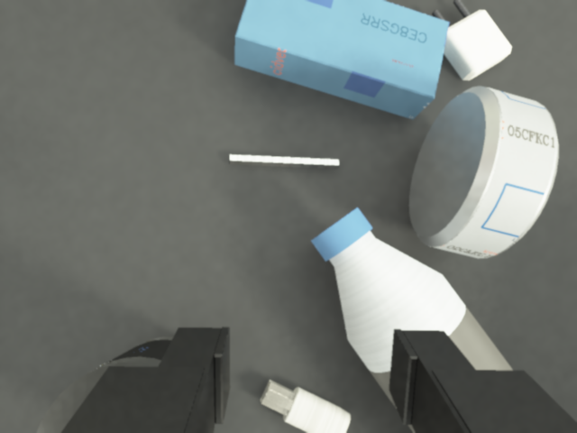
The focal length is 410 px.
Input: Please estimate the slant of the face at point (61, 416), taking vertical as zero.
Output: around 32 deg
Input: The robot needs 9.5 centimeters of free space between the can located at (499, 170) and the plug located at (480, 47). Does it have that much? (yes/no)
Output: no
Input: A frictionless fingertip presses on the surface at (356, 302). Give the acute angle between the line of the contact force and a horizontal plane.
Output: around 31 deg
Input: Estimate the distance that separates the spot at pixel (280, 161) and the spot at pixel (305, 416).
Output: around 14.1 centimeters
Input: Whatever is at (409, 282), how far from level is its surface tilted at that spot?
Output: around 29 deg
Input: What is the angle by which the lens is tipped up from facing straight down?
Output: around 13 deg
